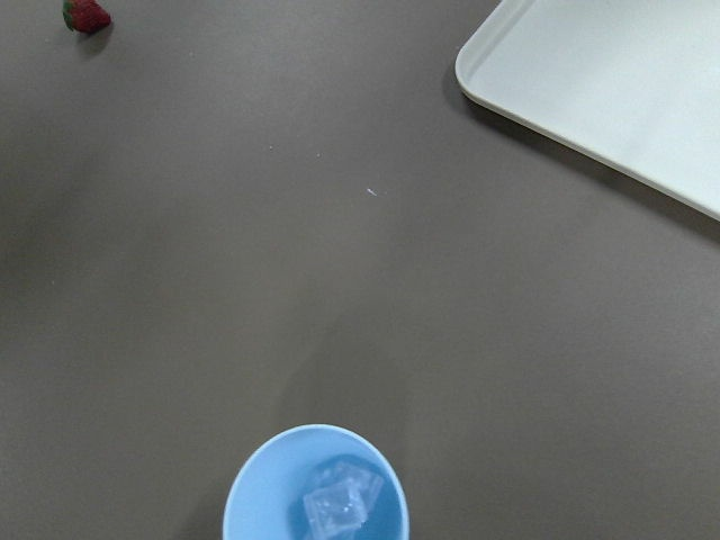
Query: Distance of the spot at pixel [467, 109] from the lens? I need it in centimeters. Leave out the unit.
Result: 37.1
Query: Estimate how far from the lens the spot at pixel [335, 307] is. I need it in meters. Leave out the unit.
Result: 0.330
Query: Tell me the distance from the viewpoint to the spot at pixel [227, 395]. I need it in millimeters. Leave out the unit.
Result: 320
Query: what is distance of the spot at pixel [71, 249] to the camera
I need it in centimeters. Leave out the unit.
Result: 38.0
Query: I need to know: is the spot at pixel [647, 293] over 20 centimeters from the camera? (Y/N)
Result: Y
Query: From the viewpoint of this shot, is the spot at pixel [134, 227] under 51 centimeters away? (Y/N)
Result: Y
